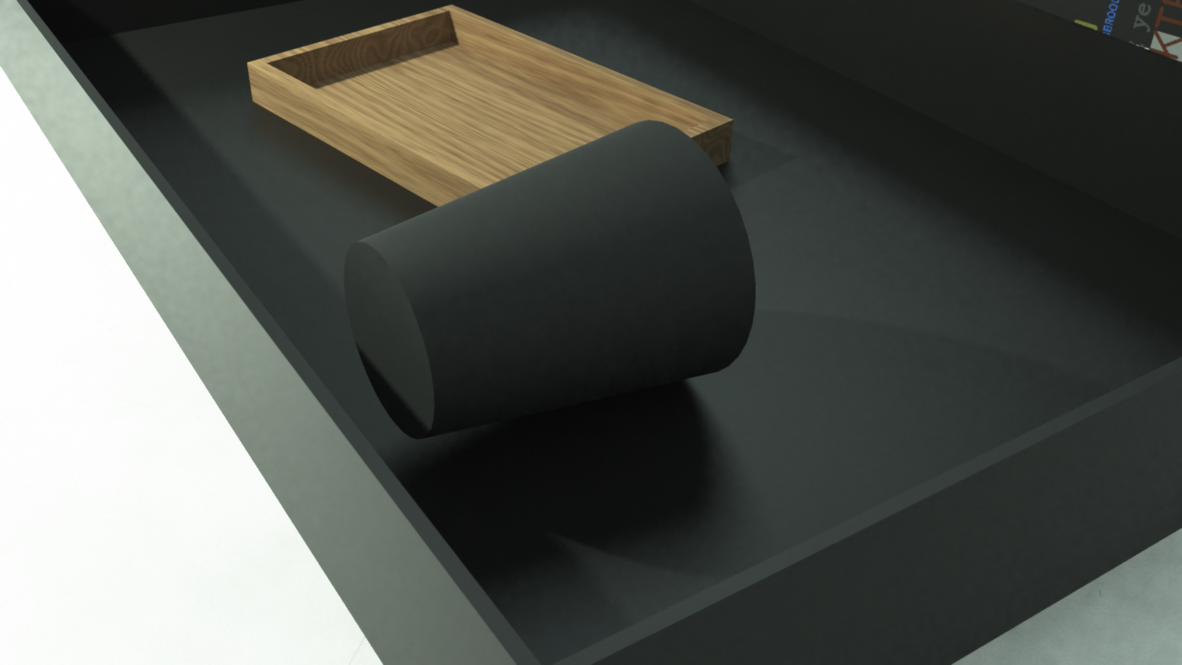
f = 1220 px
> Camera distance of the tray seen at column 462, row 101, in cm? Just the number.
63.9
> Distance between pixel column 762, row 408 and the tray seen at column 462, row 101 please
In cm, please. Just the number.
28.6
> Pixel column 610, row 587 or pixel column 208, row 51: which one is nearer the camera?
pixel column 610, row 587
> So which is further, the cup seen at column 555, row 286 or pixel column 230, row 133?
pixel column 230, row 133
